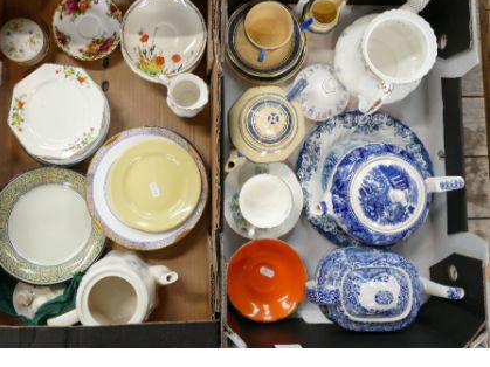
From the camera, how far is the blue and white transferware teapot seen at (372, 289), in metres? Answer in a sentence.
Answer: The blue and white transferware teapot seen at (372, 289) is at a depth of 1.340 m.
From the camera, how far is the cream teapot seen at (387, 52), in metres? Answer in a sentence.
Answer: The cream teapot seen at (387, 52) is at a depth of 1.464 m.
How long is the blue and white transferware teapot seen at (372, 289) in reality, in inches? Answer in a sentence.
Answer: Along its longest axis, the blue and white transferware teapot seen at (372, 289) measures 10.1 in.
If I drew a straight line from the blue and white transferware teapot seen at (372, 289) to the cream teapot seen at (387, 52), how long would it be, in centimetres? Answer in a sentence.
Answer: The segment joining the blue and white transferware teapot seen at (372, 289) and the cream teapot seen at (387, 52) has a length of 41.9 cm.
